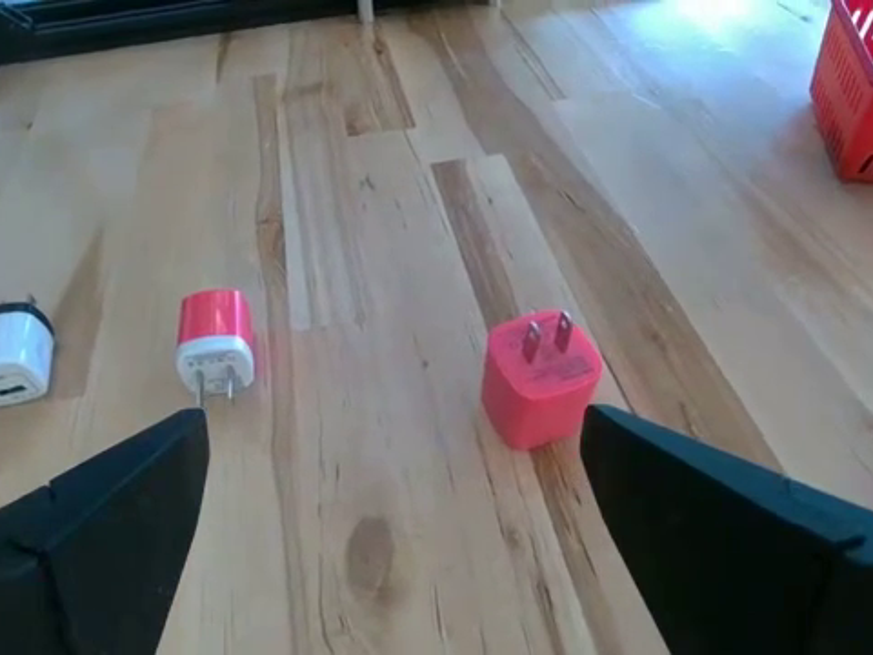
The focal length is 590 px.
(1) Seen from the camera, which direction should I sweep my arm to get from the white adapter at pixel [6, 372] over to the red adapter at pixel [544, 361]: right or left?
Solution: Right.
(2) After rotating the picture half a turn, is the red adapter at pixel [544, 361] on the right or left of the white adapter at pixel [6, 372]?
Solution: Left.
